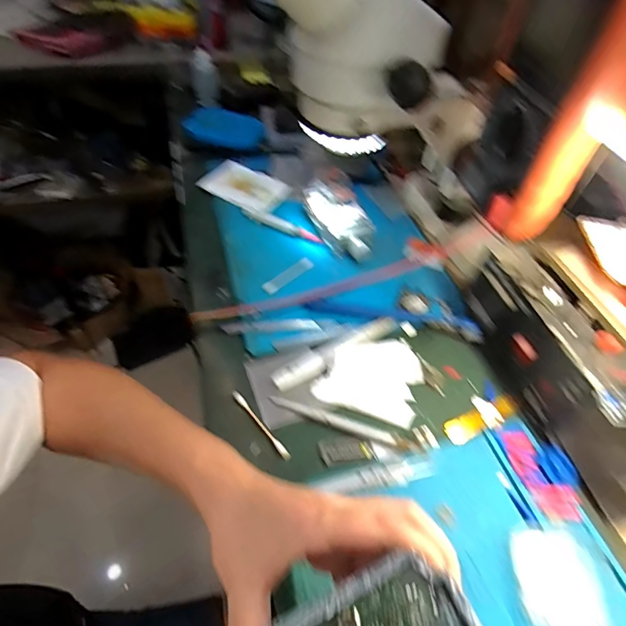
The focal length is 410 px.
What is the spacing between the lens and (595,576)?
11.69 inches

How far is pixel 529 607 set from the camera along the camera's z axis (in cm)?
28.2

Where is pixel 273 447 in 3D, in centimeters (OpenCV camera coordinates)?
(-3.3, 11.4, 34.9)

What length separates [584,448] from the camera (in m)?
0.336

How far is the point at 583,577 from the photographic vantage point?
0.970 ft

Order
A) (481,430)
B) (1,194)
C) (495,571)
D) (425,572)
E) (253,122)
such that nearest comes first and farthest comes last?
(425,572), (495,571), (481,430), (253,122), (1,194)

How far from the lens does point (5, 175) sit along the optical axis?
90.3cm

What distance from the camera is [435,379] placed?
1.327ft

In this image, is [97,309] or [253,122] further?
[97,309]

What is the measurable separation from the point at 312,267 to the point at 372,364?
0.146m

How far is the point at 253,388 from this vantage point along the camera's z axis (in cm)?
38.5

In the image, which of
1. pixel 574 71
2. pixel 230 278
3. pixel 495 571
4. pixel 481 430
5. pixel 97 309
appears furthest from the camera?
pixel 97 309

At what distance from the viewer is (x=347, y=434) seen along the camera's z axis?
0.358m

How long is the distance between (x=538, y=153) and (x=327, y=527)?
0.272m

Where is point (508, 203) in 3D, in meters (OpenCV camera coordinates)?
(0.149, -0.083, 0.314)

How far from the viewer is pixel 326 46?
0.326 meters

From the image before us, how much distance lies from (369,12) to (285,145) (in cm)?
34.8

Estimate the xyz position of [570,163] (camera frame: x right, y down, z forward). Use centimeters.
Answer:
(17.8, -10.4, 28.6)

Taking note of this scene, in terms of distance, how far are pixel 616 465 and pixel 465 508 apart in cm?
12.1

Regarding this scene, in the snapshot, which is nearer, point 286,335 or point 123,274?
point 286,335

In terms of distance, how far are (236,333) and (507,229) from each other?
10.46 inches

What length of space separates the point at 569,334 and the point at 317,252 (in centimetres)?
27.6
